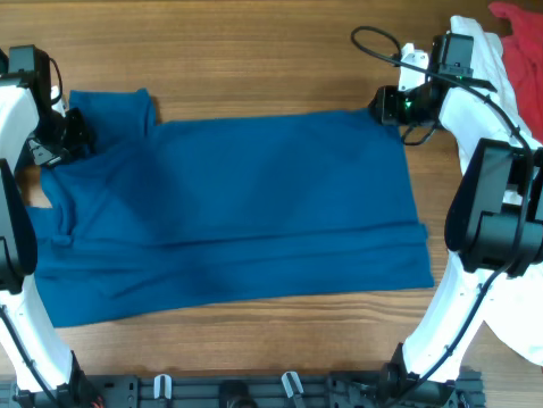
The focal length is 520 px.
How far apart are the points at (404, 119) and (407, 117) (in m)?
0.014
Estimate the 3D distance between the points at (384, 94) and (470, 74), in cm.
14.6
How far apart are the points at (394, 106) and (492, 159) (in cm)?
37.8
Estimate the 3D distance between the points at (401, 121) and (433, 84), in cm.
16.6
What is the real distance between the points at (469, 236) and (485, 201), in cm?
4.0
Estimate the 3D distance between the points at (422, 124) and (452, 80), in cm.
19.0
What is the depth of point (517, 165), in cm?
55.8
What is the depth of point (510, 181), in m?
0.569
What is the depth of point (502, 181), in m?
0.533
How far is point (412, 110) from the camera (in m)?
0.847
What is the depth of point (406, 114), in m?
0.865
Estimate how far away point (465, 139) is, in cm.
64.1
